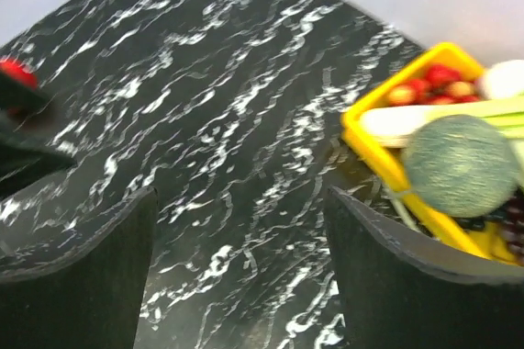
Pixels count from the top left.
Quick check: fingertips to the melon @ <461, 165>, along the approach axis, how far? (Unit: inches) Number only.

5.8

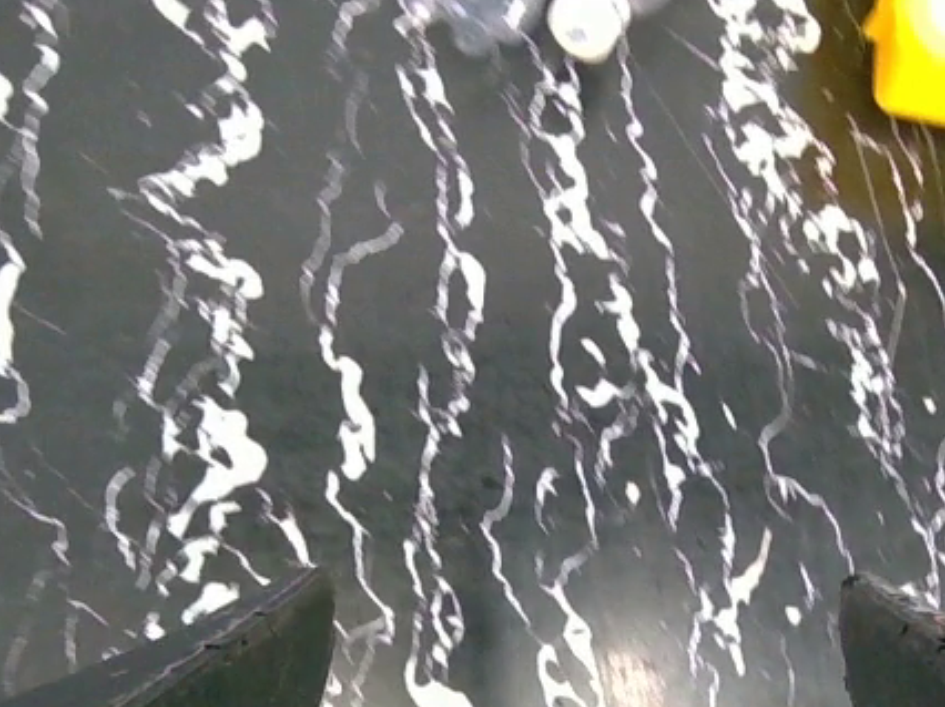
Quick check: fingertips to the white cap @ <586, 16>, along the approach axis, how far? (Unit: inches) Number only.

12.8

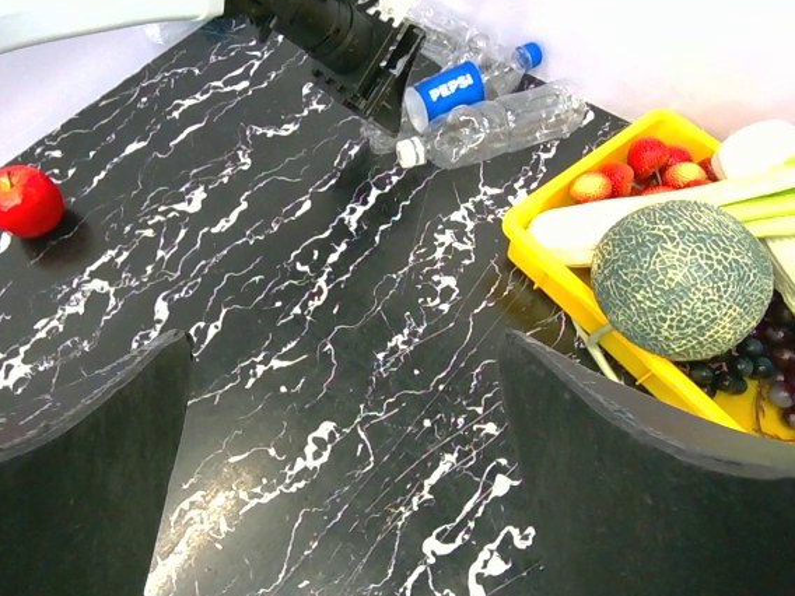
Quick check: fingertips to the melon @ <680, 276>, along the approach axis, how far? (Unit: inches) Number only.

6.0

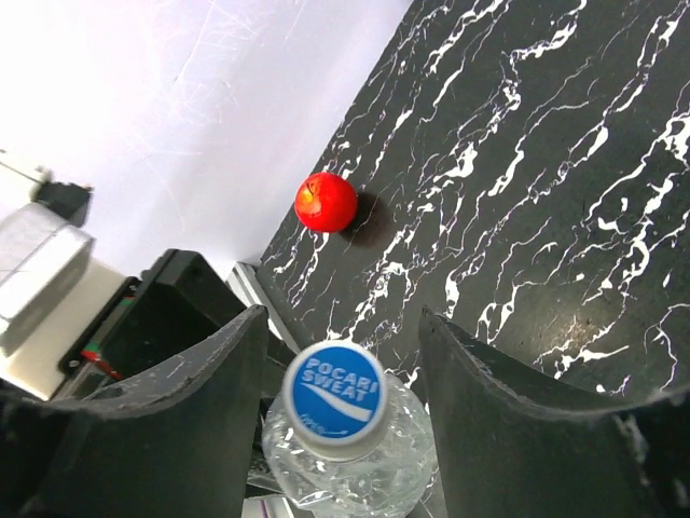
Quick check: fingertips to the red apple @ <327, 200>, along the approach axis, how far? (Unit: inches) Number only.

12.3

